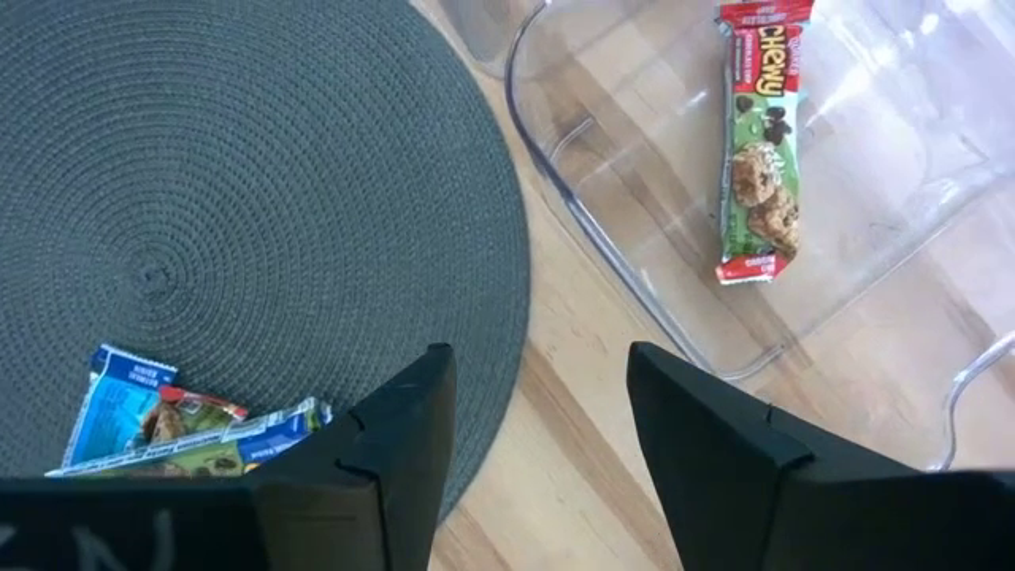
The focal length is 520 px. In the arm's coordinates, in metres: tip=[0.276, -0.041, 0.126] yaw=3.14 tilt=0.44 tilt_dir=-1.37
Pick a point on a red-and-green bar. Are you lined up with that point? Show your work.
Red-and-green bar: pixel (758, 151)
Spot straight below the gripper: (554, 344)
Error right in the image: about 0.090 m
Error up in the image: about 0.085 m
Image right, in the arm's axes = (cos(yaw), sin(yaw)) = (cos(3.14), sin(3.14)) = (-1.000, 0.002)
Image up, in the arm's axes = (-sin(yaw), cos(yaw)) = (-0.002, -1.000)
Move = error right * image right + error up * image up = 0.090 * (-1.000, 0.002) + 0.085 * (-0.002, -1.000) = (-0.090, -0.085) m
New position = tip + move = (0.276, -0.041) + (-0.090, -0.085) = (0.186, -0.126) m
Length of the move = sqrt((-0.090)^2 + (-0.085)^2) = 0.124 m
Lined up (within 0.02 m)? 0.124 >= 0.02, so no
